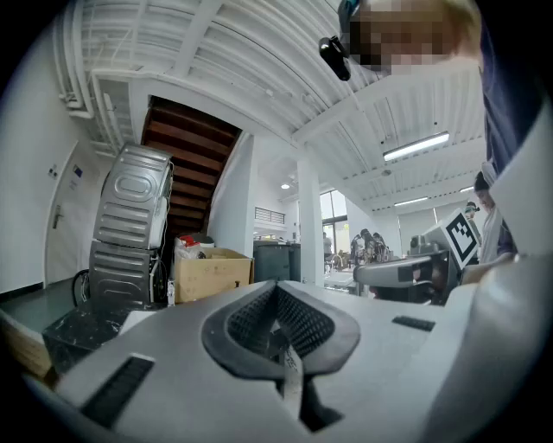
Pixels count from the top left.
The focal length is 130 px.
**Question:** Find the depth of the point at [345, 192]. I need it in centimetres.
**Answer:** 344.0 cm

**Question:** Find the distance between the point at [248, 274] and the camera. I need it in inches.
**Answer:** 38.5 in

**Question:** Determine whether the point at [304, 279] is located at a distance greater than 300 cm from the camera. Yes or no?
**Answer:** no

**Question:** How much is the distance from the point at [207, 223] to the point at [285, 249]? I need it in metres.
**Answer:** 1.922 m

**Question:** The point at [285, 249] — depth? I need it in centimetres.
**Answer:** 176.5 cm

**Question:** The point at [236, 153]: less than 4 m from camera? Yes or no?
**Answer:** yes

